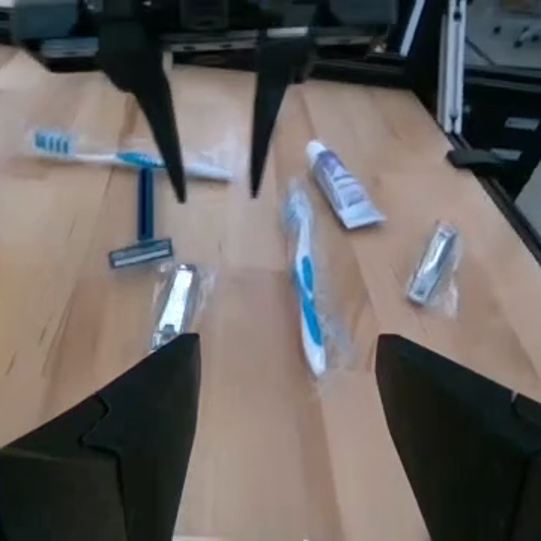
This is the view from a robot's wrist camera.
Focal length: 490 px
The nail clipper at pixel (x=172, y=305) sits 18 centimeters from the gripper's fingertips.
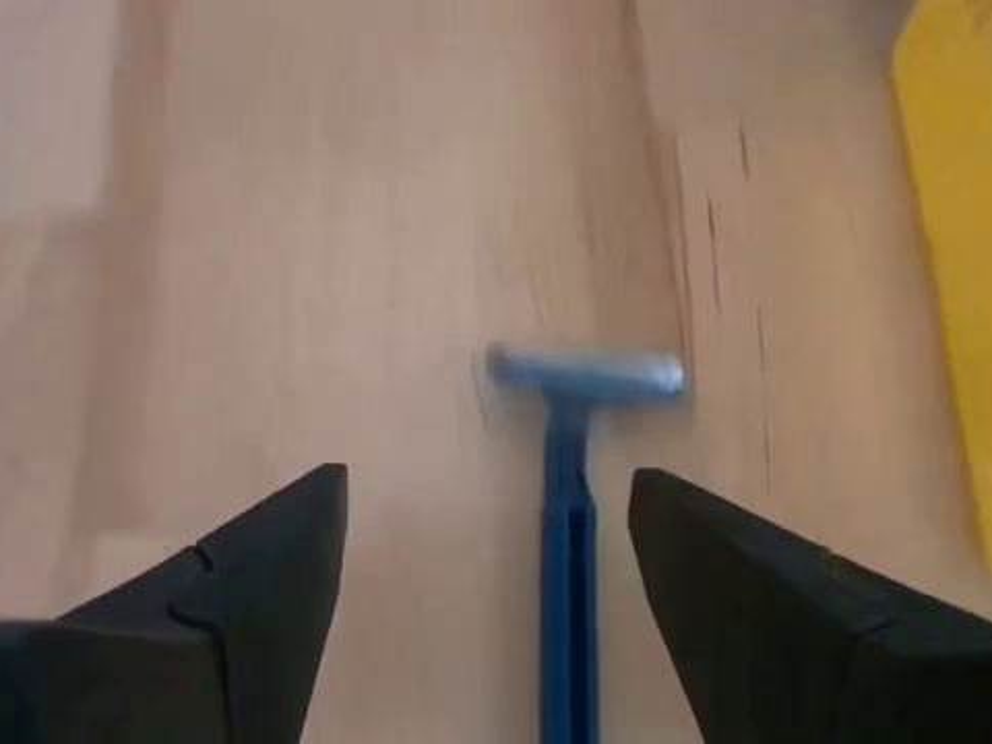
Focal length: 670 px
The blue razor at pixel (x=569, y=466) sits 4 centimeters from the gripper's fingertips.
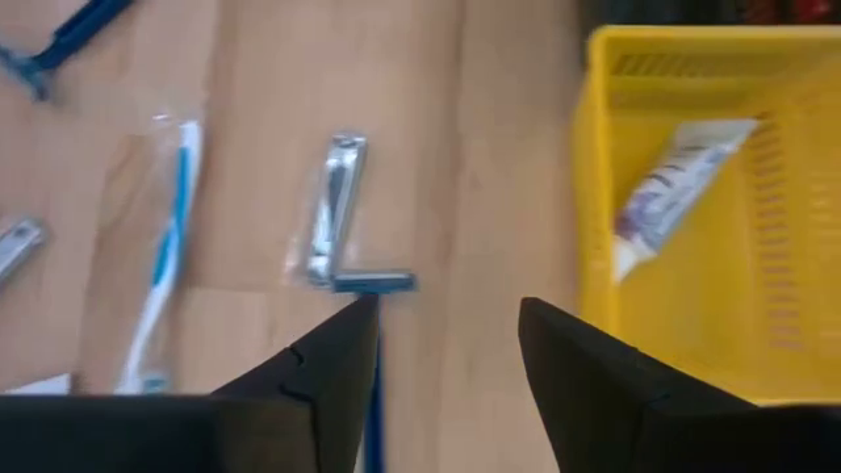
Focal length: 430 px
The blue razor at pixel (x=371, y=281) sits 11 centimeters from the gripper's fingertips.
